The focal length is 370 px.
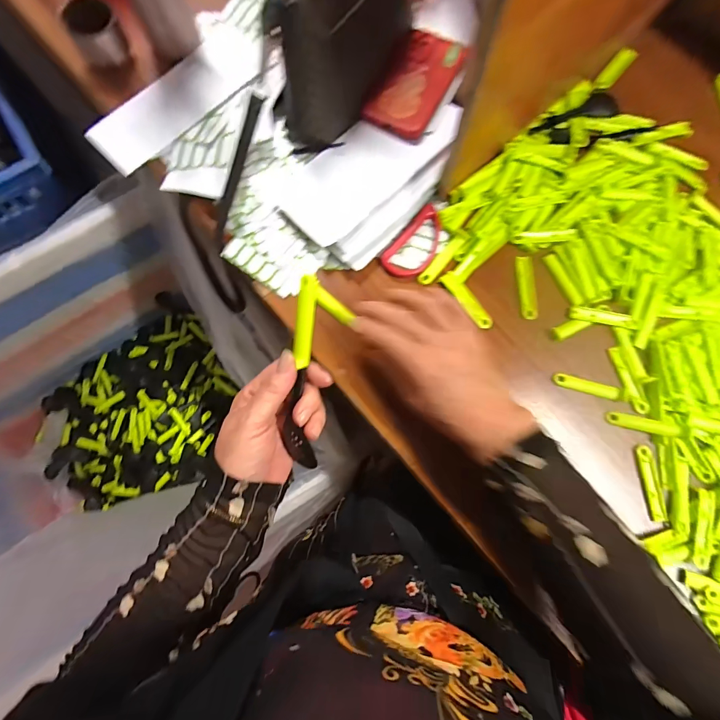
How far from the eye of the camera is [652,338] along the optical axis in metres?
0.412

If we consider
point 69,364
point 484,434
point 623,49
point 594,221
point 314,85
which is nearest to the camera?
point 484,434

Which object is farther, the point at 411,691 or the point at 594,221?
the point at 594,221

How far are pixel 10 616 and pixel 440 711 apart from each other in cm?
72.7

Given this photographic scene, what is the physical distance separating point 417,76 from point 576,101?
0.206 metres

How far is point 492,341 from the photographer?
1.370 feet

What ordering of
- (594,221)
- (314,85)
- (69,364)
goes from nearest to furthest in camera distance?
1. (314,85)
2. (594,221)
3. (69,364)

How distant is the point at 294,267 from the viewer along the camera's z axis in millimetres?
420

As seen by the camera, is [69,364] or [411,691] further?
[69,364]

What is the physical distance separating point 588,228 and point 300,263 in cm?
34.0

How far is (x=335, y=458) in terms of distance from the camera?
0.589 meters

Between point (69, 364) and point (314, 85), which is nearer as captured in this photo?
point (314, 85)

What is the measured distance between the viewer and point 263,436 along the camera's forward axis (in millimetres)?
290

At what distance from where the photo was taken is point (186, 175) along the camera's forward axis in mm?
430

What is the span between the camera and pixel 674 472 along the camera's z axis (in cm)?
38.5

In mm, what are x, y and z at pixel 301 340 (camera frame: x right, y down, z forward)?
(-49, -17, 306)

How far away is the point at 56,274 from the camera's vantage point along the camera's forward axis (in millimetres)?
717

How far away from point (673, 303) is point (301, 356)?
0.434m

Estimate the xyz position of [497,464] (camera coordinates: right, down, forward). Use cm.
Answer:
(11.2, 8.5, 30.0)

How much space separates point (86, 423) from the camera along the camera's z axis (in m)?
0.971

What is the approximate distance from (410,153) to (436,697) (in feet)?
1.576

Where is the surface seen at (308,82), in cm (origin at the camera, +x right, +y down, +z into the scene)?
(-5.1, -27.8, 36.8)

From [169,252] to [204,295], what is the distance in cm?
13.1
